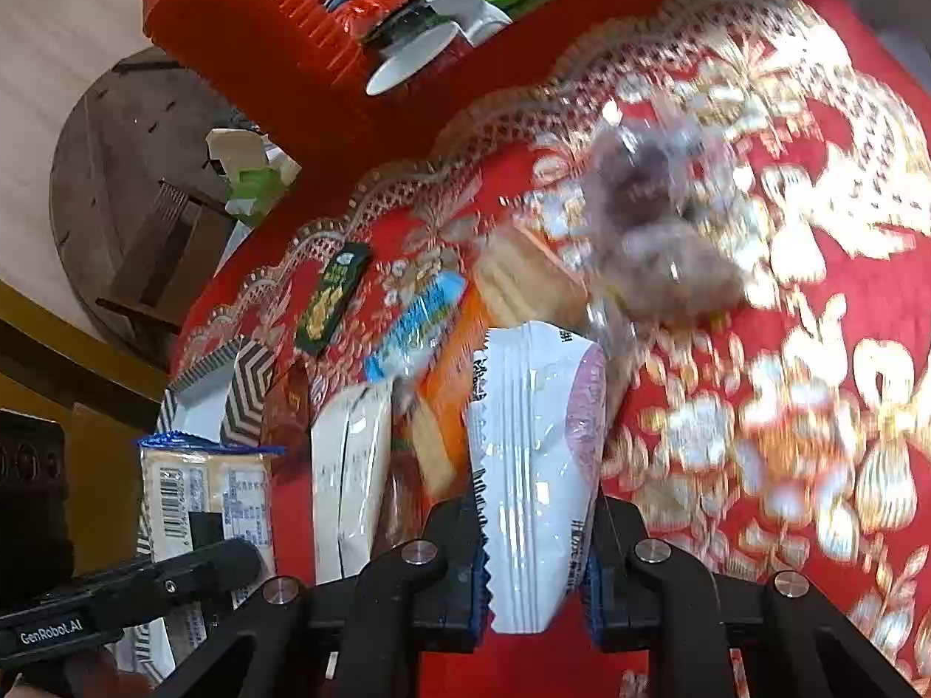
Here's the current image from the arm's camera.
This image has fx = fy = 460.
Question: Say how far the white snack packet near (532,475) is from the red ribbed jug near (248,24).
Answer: Around 374 mm.

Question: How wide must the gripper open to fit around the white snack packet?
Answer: Around 23 mm.

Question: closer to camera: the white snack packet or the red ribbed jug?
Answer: The white snack packet.

